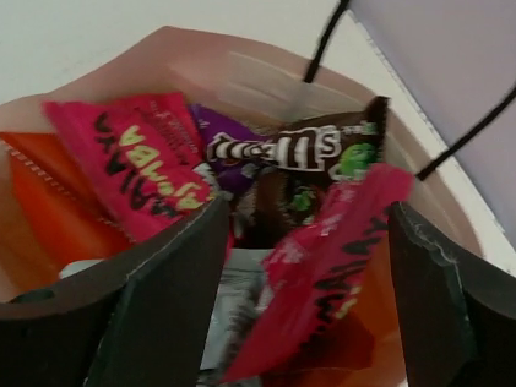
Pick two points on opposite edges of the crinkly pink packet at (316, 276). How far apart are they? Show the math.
True span ≈ 3.6 cm
Opposite edges: (271, 253), (356, 297)
Span in pixels = √((356 − 271)² + (297 − 253)²) = 96 px
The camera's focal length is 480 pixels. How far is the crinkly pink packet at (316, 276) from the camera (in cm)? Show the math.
Distance = focal length × true span / span in pixels = 480 × 3.6 / 96 = 18.0 cm
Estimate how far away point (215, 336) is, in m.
0.161
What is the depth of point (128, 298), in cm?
7.7
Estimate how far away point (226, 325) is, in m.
0.165
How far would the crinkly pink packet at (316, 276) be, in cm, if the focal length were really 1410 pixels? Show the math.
Distance = focal length × true span / span in pixels = 1410 × 3.6 / 96 = 52.9 cm
